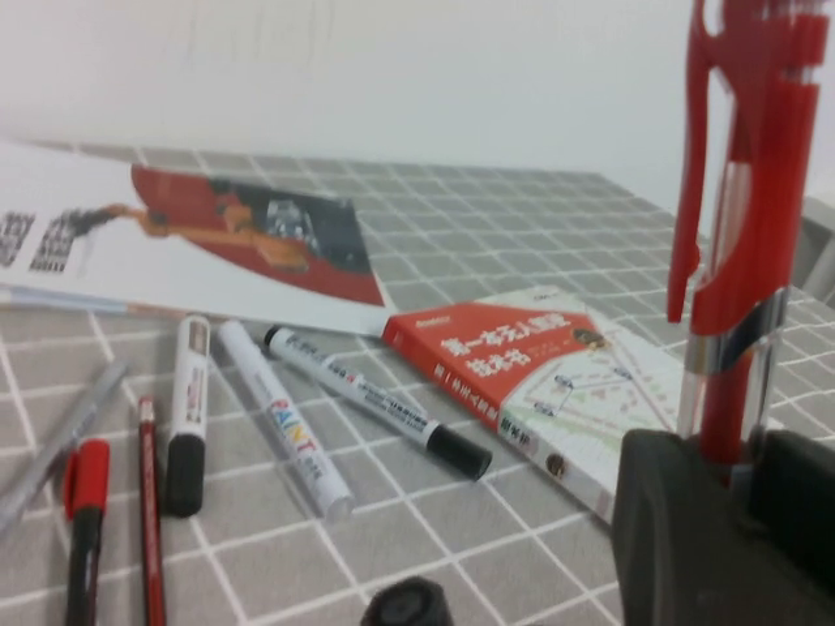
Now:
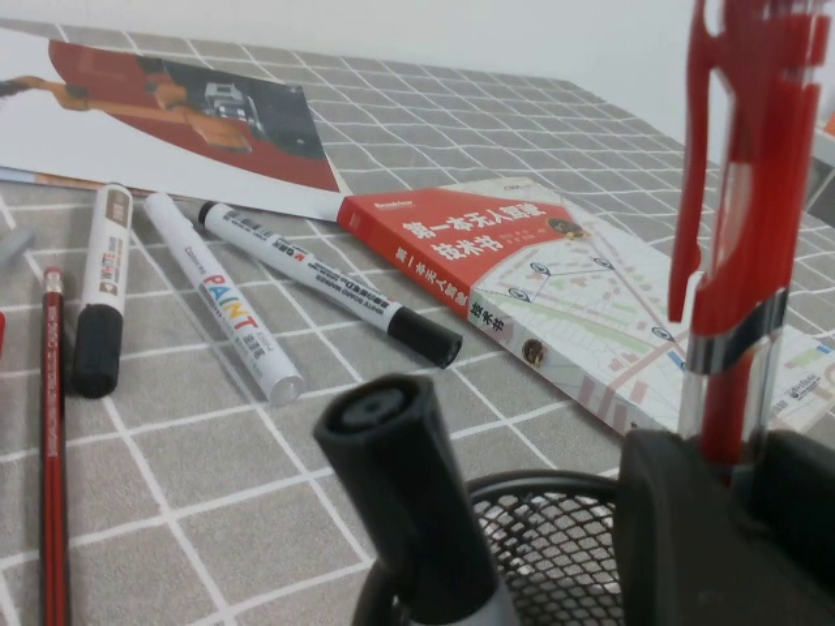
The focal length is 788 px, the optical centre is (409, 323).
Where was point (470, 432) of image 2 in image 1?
[498, 543]
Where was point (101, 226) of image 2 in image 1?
[185, 358]
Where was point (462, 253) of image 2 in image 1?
[493, 369]
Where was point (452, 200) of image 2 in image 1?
[485, 313]
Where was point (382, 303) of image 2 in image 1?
[422, 421]
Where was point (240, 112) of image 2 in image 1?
[298, 230]
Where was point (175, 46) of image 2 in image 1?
[240, 164]
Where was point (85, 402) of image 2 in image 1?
[176, 521]
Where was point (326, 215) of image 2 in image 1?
[373, 331]
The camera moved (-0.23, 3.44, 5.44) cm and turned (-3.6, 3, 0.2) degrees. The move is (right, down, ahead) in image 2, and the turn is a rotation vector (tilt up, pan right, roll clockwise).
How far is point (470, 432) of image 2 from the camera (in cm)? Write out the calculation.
Same point in image 1: (498, 543)
Lens distortion: small
With the camera's turn undone = (498, 543) rotated by (3.6, -3, -0.2) degrees = (456, 489)
Shift in y = 489 − 432 = 57 px
Pixels from centre = 489 − 323 = 166 px
Depth = (focal length × move down − pixels from centre × move ahead) ÷ shift = (788 × 3.44 − 166 × 5.44) ÷ 57 = (2710.72 − 903.04) ÷ 57 = 1807.68 ÷ 57 = 31.7 cm
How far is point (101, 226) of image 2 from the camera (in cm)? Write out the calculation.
Same point in image 1: (185, 358)
Lens distortion: small
With the camera's turn undone = (185, 358) rotated by (3.6, -3, -0.2) degrees = (140, 309)
Shift in y = 309 − 226 = 83 px
Pixels from centre = 309 − 323 = -14 px
Depth = (focal length × move down − pixels from centre × move ahead) ÷ shift = (788 × 3.44 − (-14) × 5.44) ÷ 83 = (2710.72 − (-76.16)) ÷ 83 = 2786.88 ÷ 83 = 33.6 cm
